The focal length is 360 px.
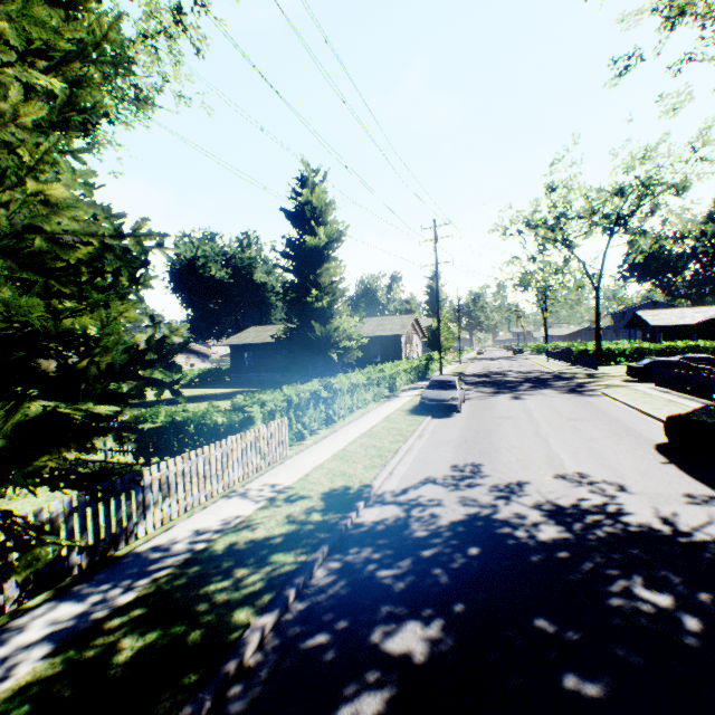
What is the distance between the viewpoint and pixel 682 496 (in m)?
7.42

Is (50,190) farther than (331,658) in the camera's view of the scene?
Yes

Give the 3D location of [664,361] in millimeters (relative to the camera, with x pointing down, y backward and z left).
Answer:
(275, -25188, -21606)

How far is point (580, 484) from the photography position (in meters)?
8.28

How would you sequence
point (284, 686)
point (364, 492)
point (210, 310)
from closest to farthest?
point (284, 686) < point (364, 492) < point (210, 310)

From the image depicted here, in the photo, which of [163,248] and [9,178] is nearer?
[9,178]

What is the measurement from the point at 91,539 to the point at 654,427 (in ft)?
56.3

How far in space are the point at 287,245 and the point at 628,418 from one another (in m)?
26.9

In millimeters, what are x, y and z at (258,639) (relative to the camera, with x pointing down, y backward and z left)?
(3301, -4184, 1157)

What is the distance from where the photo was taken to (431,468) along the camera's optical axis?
9.84 meters

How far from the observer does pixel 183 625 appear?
4.39 metres

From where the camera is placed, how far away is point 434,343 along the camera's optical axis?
1900 inches

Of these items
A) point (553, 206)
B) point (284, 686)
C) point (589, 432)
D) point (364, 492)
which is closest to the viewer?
point (284, 686)

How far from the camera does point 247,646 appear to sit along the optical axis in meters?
4.03

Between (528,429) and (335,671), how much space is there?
39.0ft

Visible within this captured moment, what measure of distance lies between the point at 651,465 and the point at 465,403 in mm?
10884

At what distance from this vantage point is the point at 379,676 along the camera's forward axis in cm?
370

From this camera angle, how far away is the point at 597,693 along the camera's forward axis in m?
3.41

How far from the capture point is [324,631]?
4.33 metres

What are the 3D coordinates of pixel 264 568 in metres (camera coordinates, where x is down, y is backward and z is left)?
(3.23, -5.48, 1.43)

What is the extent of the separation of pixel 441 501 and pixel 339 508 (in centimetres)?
225

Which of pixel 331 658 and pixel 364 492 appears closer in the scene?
pixel 331 658

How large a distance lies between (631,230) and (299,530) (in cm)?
4565
